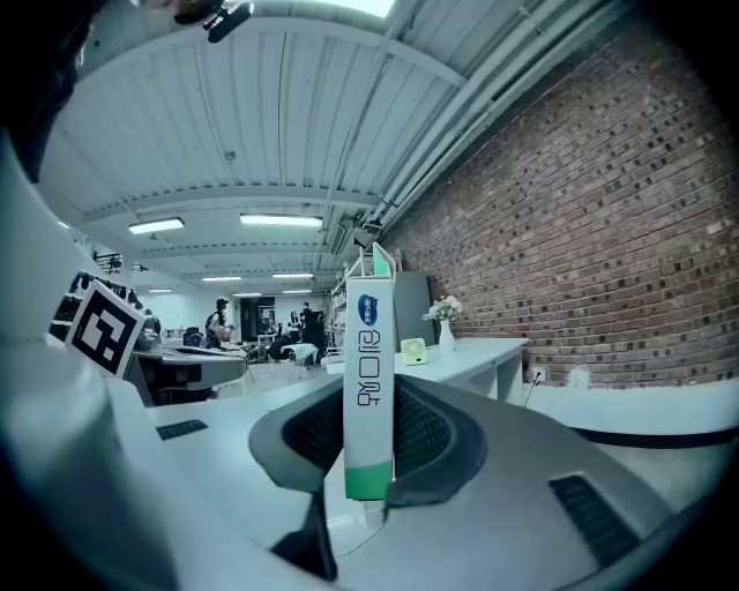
Which is more close to camera, pixel (233, 237) or pixel (420, 359)? Reply in plain English.
It looks like pixel (420, 359) is nearer.
What's nearer the camera in this picture, pixel (329, 172) or pixel (489, 327)? Reply in plain English.
pixel (489, 327)
How far back from the lens is pixel (484, 343)? No need to be exact. Reply in plain English.
About 4 ft.
How much distance separates the camera from pixel (438, 232)? No need to be exact. Reply in plain English.
6 ft from the camera.
What is the distance between the camera and pixel (462, 349)? No need to be exact. Reply in plain English.
Maybe 3 ft.
